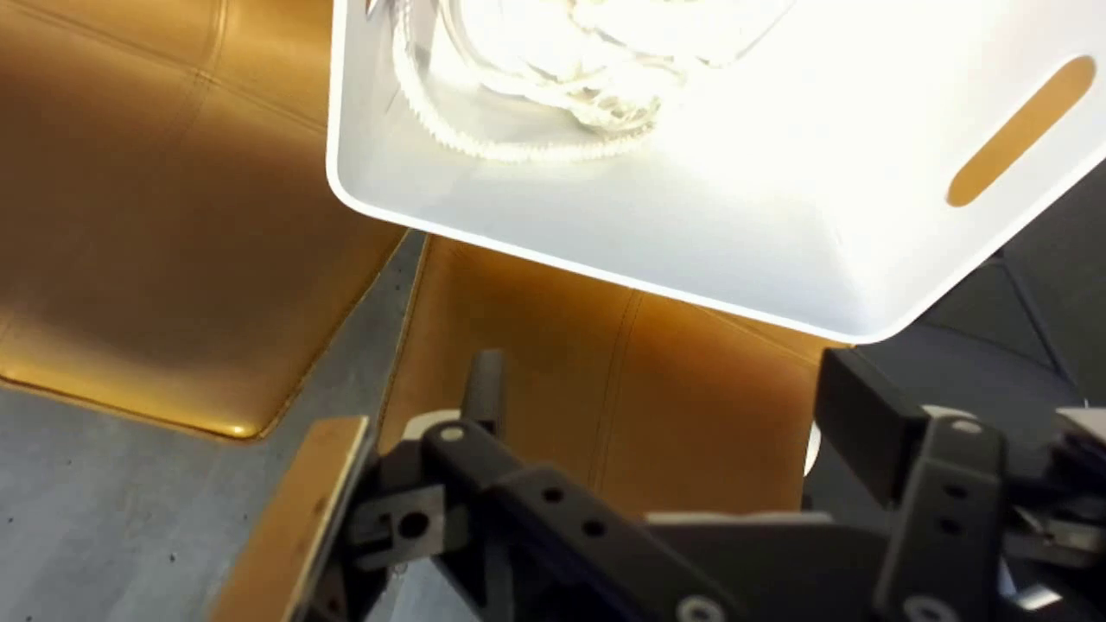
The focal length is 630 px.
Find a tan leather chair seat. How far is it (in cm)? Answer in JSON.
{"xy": [662, 387], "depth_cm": 55.9}
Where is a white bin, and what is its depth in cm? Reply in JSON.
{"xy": [778, 218], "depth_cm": 48.3}
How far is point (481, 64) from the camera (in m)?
0.48
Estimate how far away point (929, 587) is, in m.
0.07
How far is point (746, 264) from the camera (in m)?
0.44
